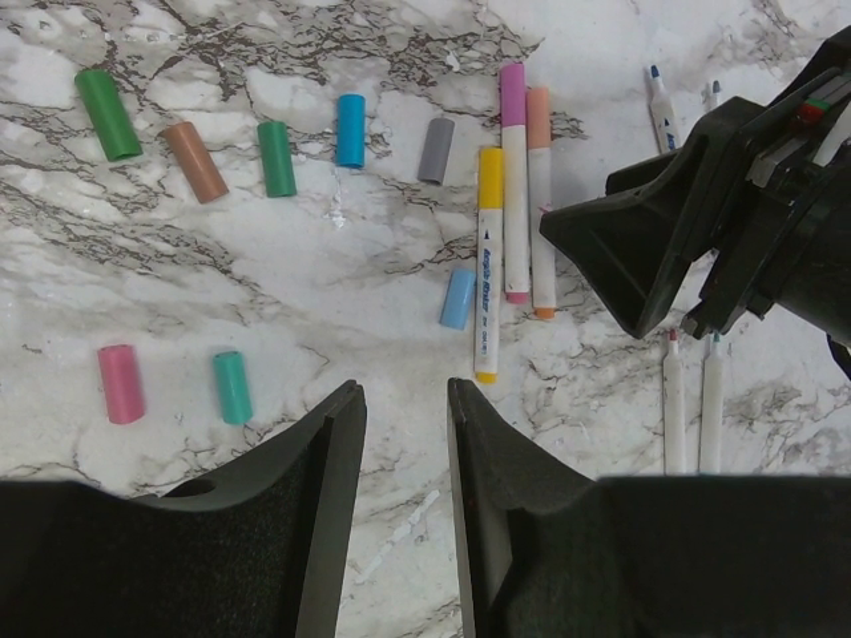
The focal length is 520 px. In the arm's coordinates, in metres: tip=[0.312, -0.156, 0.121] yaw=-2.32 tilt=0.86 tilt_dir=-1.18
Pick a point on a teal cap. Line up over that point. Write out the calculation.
Teal cap: at (232, 387)
Spot straight below the gripper: (313, 341)
Gap right in the picture: about -0.038 m
Gap up in the picture: about -0.016 m
Picture right, in the arm's axes = (cos(yaw), sin(yaw)) = (cos(-2.32), sin(-2.32)) = (-0.681, -0.732)
Picture up, in the arm's axes = (-sin(yaw), cos(yaw)) = (0.732, -0.681)
Move = gap right * picture right + gap up * picture up = -0.038 * (-0.681, -0.732) + (-0.016) * (0.732, -0.681) = (0.014, 0.039) m
Goal = tip + move = (0.312, -0.156) + (0.014, 0.039) = (0.326, -0.117) m
Length of the move = sqrt(0.014^2 + 0.039^2) = 0.041 m
Lined up already (within 0.02 m)? 0.041 >= 0.02, so no
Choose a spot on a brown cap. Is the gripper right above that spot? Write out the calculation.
Brown cap: at (196, 161)
Spot straight below the gripper: (313, 341)
Gap right in the picture: about -0.048 m
Gap up in the picture: about 0.077 m
Picture right, in the arm's axes = (cos(yaw), sin(yaw)) = (cos(-2.32), sin(-2.32)) = (-0.681, -0.732)
Picture up, in the arm's axes = (-sin(yaw), cos(yaw)) = (0.732, -0.681)
Move = gap right * picture right + gap up * picture up = -0.048 * (-0.681, -0.732) + 0.077 * (0.732, -0.681) = (0.089, -0.017) m
Goal = tip + move = (0.312, -0.156) + (0.089, -0.017) = (0.401, -0.173) m
Length of the move = sqrt(0.089^2 + (-0.017)^2) = 0.091 m
Lined up (within 0.02 m)? 0.091 >= 0.02, so no
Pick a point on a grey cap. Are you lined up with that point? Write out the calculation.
Grey cap: at (435, 149)
Spot straight below the gripper: (313, 341)
Gap right in the picture: about 0.059 m
Gap up in the picture: about 0.092 m
Picture right, in the arm's axes = (cos(yaw), sin(yaw)) = (cos(-2.32), sin(-2.32)) = (-0.681, -0.732)
Picture up, in the arm's axes = (-sin(yaw), cos(yaw)) = (0.732, -0.681)
Move = gap right * picture right + gap up * picture up = 0.059 * (-0.681, -0.732) + 0.092 * (0.732, -0.681) = (0.027, -0.106) m
Goal = tip + move = (0.312, -0.156) + (0.027, -0.106) = (0.339, -0.262) m
Length of the move = sqrt(0.027^2 + (-0.106)^2) = 0.109 m
Lined up (within 0.02 m)? 0.109 >= 0.02, so no
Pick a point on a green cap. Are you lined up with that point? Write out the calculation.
Green cap: at (105, 114)
Spot straight below the gripper: (313, 341)
Gap right in the picture: about -0.078 m
Gap up in the picture: about 0.091 m
Picture right, in the arm's axes = (cos(yaw), sin(yaw)) = (cos(-2.32), sin(-2.32)) = (-0.681, -0.732)
Picture up, in the arm's axes = (-sin(yaw), cos(yaw)) = (0.732, -0.681)
Move = gap right * picture right + gap up * picture up = -0.078 * (-0.681, -0.732) + 0.091 * (0.732, -0.681) = (0.120, -0.005) m
Goal = tip + move = (0.312, -0.156) + (0.120, -0.005) = (0.432, -0.161) m
Length of the move = sqrt(0.120^2 + (-0.005)^2) = 0.120 m
Lined up (within 0.02 m)? 0.120 >= 0.02, so no
